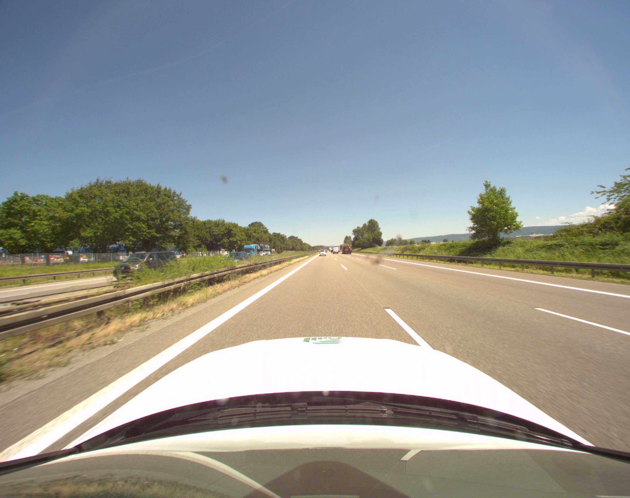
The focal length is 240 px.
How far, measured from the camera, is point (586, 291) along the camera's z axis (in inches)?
316

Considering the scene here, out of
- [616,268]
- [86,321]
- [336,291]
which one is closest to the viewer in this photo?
[86,321]

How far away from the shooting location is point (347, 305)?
20.7 ft

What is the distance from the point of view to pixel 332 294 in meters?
7.89

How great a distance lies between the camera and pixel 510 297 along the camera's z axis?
7.19m

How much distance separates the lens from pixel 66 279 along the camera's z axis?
843 inches

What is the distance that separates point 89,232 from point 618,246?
61.0m

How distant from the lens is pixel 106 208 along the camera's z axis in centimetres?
4054

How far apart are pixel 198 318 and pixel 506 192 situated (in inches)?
1162

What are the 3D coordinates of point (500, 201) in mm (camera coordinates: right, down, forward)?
(17459, -4422, 22776)

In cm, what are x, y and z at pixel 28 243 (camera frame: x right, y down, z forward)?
(-5618, -83, 4545)

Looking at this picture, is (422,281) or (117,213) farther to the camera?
(117,213)

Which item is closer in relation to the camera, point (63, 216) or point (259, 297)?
point (259, 297)

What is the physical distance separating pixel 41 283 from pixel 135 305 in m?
21.3

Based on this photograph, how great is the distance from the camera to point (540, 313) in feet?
17.8

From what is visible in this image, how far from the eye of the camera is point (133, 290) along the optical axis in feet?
17.6

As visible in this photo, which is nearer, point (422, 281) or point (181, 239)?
point (422, 281)

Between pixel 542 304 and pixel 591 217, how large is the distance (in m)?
22.0

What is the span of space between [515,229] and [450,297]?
70.2 feet

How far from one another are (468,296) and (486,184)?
79.2 feet

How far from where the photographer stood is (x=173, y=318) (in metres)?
5.51

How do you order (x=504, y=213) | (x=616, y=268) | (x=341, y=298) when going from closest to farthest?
1. (x=341, y=298)
2. (x=616, y=268)
3. (x=504, y=213)

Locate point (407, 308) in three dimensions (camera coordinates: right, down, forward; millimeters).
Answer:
(2234, 1522, 5996)
